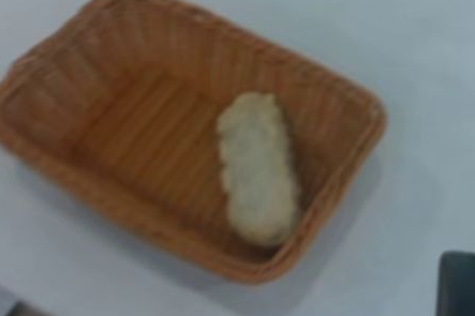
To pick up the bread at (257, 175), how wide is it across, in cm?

Roughly 6.2 cm.

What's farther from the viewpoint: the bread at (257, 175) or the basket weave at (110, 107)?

The basket weave.

